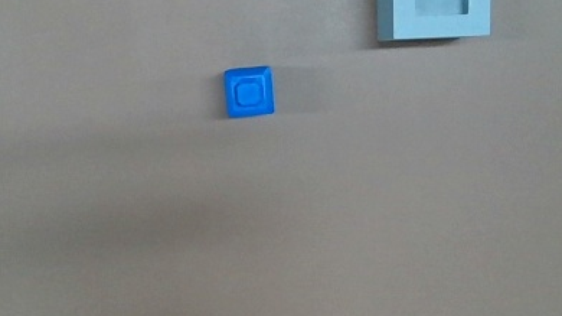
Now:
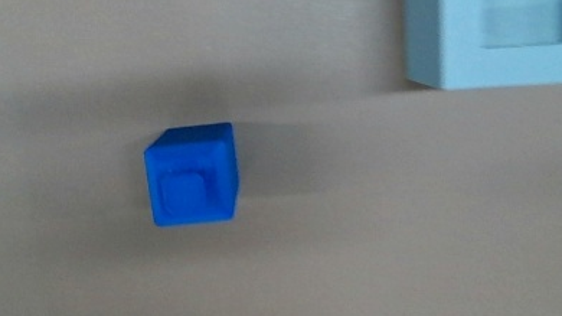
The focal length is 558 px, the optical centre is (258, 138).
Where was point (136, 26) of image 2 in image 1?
[214, 5]
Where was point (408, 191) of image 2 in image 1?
[379, 111]
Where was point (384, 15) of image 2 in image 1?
[364, 1]
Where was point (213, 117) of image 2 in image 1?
[260, 62]
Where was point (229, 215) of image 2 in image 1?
[272, 112]
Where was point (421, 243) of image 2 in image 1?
[387, 144]
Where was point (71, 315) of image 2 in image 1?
[164, 188]
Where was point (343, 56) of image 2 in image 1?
[340, 26]
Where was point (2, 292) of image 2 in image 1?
[121, 173]
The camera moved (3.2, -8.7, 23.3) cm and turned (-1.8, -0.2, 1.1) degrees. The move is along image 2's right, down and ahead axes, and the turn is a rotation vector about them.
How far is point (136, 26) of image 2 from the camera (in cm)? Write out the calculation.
Same point in image 1: (214, 5)
Lens distortion: small
Without the rotation = (214, 5) rotated by (1.8, 0.2, -1.1) degrees = (213, -13)
Disparity in x = 213 − 136 = 77 px
Pixels from centre = 213 − 258 = -45 px
Depth = (focal length × move right − pixels from centre × move ahead) / disparity = (558 × 3.2 − (-45) × 23.3) / 77 = (1785.6 − (-1048.5)) / 77 = 2834.1 / 77 = 36.8 cm
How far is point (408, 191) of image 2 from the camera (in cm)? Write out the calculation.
Same point in image 1: (379, 111)
Lens distortion: small
Without the rotation = (379, 111) rotated by (1.8, 0.2, -1.1) degrees = (381, 91)
Disparity in y = 91 − 191 = -100 px
Pixels from centre = 91 − 138 = -47 px
Depth = (focal length × move down − pixels from centre × move ahead) / disparity = (558 × (-8.7) − (-47) × 23.3) / (-100) = (-4854.6 − (-1095.1)) / (-100) = -3759.5 / (-100) = 37.6 cm
